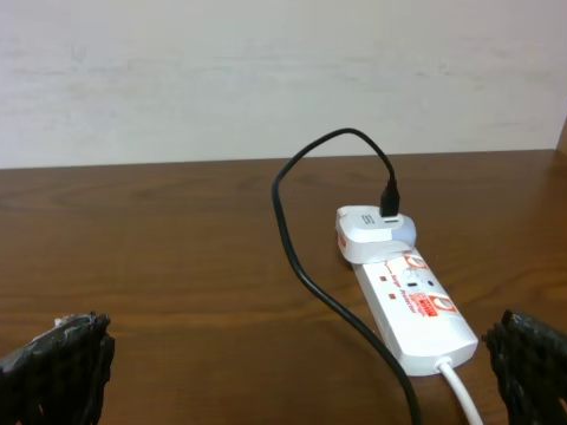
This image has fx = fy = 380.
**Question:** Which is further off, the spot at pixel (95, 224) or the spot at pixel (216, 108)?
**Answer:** The spot at pixel (216, 108)

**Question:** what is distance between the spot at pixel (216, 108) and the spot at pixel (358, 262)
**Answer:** 34.6 centimeters

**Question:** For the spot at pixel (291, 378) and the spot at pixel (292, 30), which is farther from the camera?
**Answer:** The spot at pixel (292, 30)

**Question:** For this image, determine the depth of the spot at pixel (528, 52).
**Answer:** 57.7 centimeters

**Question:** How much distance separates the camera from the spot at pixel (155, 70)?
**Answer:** 53.8 centimeters

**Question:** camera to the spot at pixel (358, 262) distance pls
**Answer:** 35.0 centimeters

